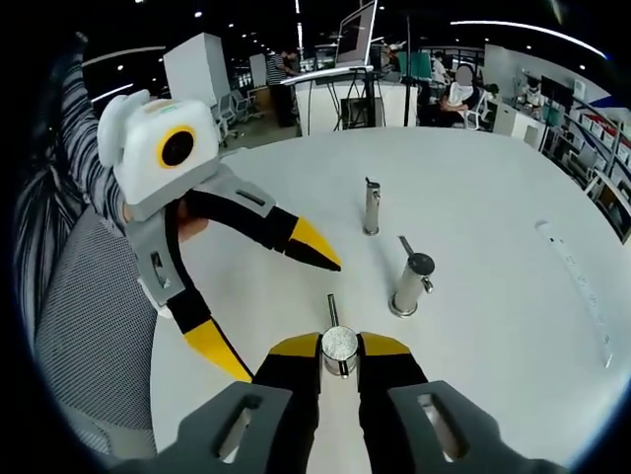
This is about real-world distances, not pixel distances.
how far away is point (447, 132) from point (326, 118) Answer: 1.521m
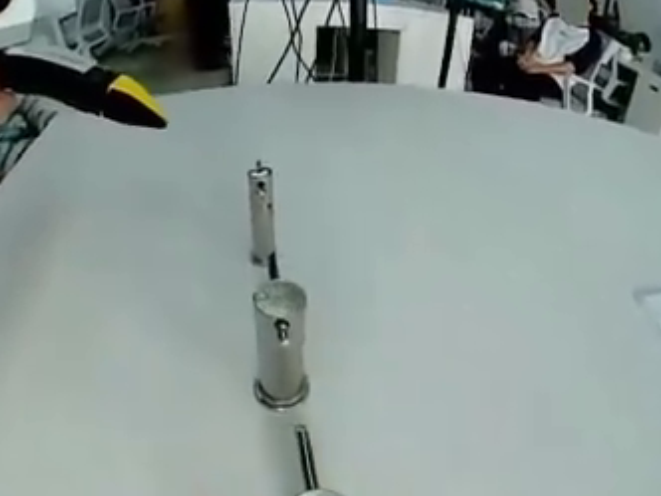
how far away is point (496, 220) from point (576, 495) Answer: 0.224m
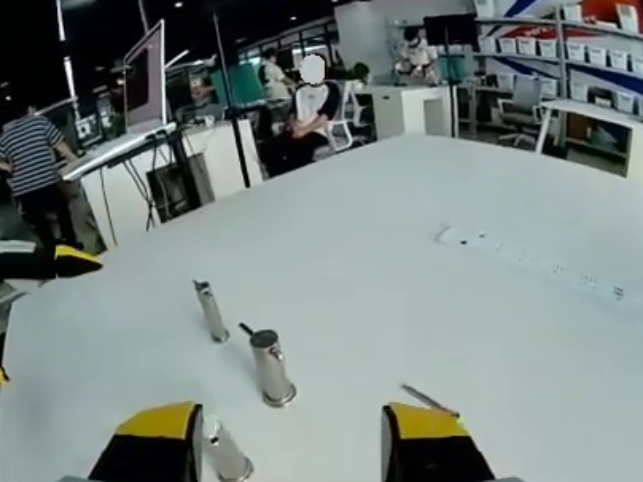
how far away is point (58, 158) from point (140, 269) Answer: 2.427m
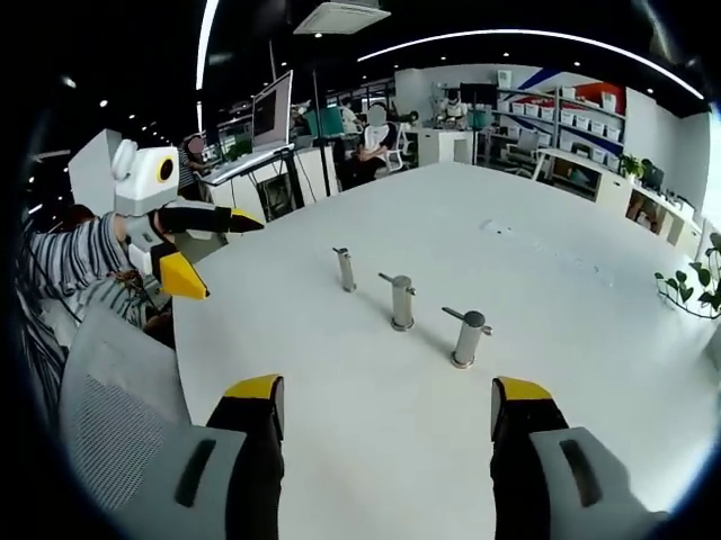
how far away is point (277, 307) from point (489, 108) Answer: 5.612m
